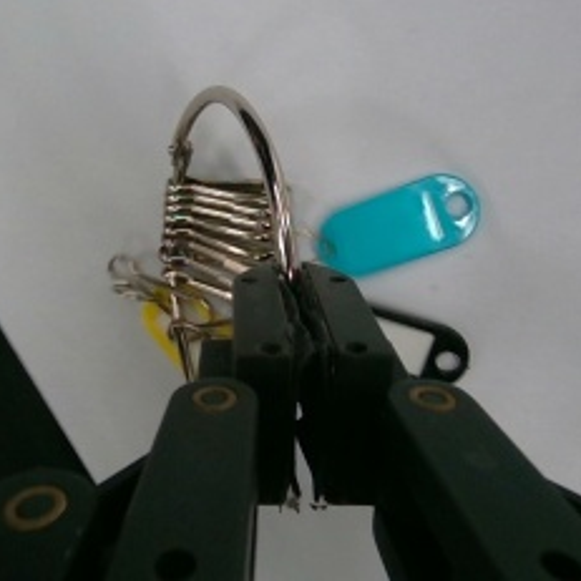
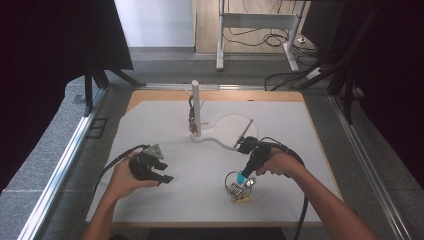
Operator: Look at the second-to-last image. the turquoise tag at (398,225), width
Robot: About 2.1 centimeters
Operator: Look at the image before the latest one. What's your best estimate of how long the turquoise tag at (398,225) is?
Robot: About 4.7 centimeters
